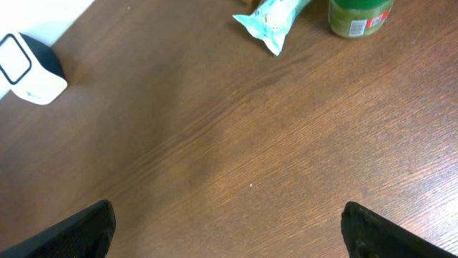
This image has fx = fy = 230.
Operator: Is it an upward or downward move in the gripper's image to point at the teal pack at 268,24? Tell me briefly.
Robot: Up, as the camera sees it.
Operator: Sideways move to line up with the teal pack at 268,24, please. In millimetres, please. Tell me briefly.
Robot: Estimate: 51 mm to the right.
Operator: need to line the fingers up with the green-lidded jar at 358,16, which way, left or right? Tell me briefly.
Robot: Right, I think.
Operator: wrist camera vertical offset from the gripper axis to the green-lidded jar at 358,16
In millimetres, please. Tell me briefly.
Robot: 77 mm up relative to the gripper axis.
